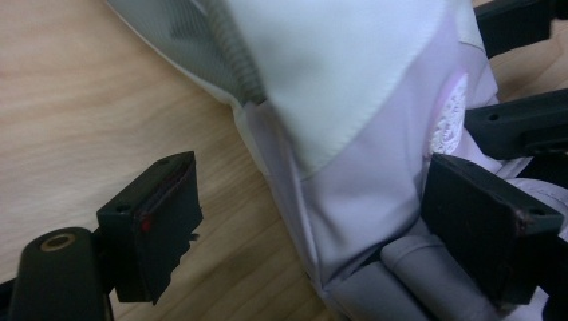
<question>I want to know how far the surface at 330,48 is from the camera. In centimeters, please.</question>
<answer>7</answer>
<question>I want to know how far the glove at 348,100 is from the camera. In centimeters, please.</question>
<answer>8</answer>
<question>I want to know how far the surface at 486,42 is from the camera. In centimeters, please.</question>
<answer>13</answer>
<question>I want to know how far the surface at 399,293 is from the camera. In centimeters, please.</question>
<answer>8</answer>
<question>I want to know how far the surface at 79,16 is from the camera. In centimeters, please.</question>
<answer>13</answer>
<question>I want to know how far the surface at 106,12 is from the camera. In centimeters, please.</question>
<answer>13</answer>
